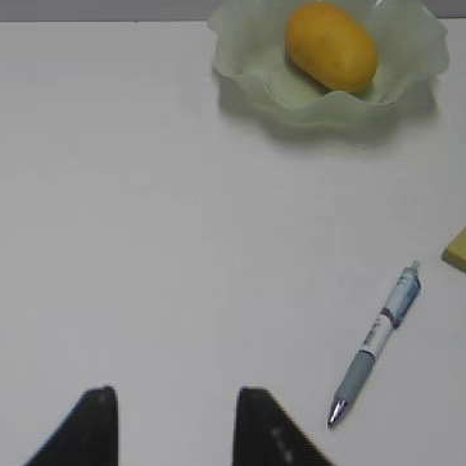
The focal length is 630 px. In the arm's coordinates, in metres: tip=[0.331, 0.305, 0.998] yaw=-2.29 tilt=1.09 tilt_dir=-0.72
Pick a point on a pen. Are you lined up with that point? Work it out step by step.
Pen: pixel (376, 344)
Where the gripper would land, going straight down: below the picture
Gap right in the picture: about 0.136 m
Gap up in the picture: about 0.175 m
Picture right, in the arm's axes = (cos(yaw), sin(yaw)) = (cos(-2.29), sin(-2.29)) = (-0.659, -0.752)
Picture up, in the arm's axes = (-sin(yaw), cos(yaw)) = (0.752, -0.659)
Move = gap right * picture right + gap up * picture up = 0.136 * (-0.659, -0.752) + 0.175 * (0.752, -0.659) = (0.042, -0.218) m
Target = tip + move = (0.331, 0.305) + (0.042, -0.218) = (0.373, 0.087) m
Distance to move = sqrt(0.042^2 + (-0.218)^2) = 0.222 m
Lined up (within 0.02 m)? 0.222 >= 0.02, so no
